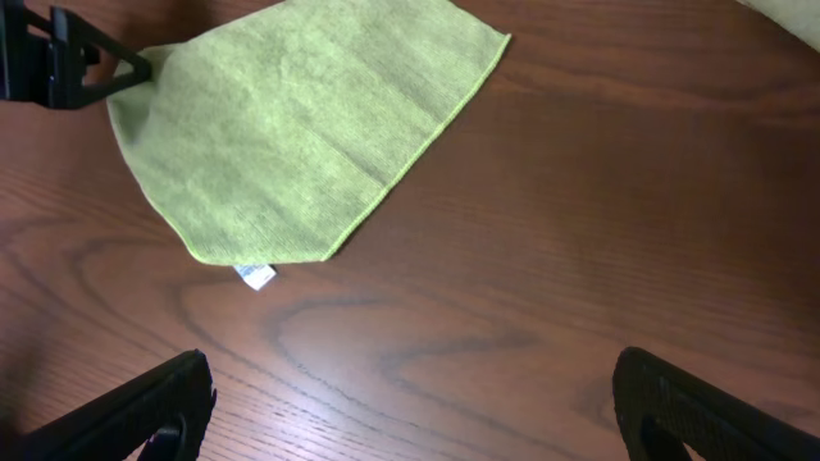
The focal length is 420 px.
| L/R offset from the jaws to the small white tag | left: 0.121 m |
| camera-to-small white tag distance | 0.335 m |
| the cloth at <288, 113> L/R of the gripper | left |
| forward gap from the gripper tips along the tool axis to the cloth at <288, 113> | 0.288 m |
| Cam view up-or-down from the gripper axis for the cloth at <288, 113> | up |
